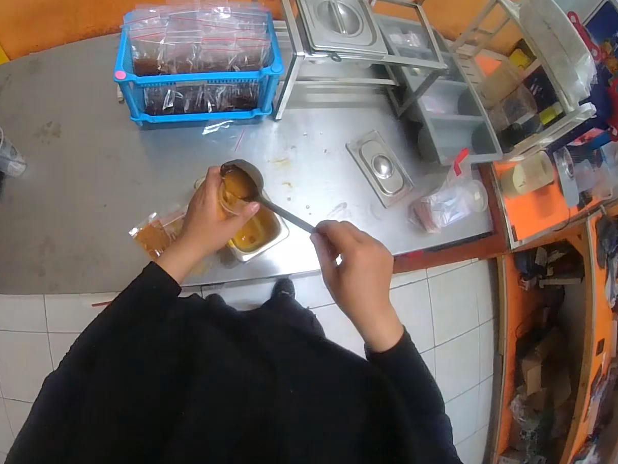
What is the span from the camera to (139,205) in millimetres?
564

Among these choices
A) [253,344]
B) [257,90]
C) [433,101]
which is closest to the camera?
[253,344]

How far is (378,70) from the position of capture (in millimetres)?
780

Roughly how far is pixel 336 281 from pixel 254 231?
317 mm

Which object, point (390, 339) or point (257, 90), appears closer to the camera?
point (390, 339)

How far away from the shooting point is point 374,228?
709 millimetres

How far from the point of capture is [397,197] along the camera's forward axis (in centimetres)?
73.5

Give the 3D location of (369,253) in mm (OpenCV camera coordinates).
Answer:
(64, 23, 324)

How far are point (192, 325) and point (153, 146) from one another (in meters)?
0.431

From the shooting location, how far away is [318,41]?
1.633 ft

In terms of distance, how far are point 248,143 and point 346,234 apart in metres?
0.423

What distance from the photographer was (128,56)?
1.431 ft

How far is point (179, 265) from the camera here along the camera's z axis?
1.226 ft

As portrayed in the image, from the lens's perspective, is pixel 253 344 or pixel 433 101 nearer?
pixel 253 344

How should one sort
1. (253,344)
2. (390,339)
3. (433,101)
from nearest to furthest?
(390,339) < (253,344) < (433,101)

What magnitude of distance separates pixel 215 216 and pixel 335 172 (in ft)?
1.264

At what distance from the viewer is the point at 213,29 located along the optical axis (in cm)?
49.3

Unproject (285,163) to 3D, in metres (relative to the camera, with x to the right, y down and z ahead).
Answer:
(-0.049, -0.148, 0.670)

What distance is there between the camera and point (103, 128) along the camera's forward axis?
1.870ft

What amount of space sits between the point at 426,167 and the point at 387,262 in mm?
547

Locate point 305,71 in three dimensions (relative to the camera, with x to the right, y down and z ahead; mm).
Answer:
(11, -459, 826)

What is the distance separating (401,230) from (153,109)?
0.631 metres
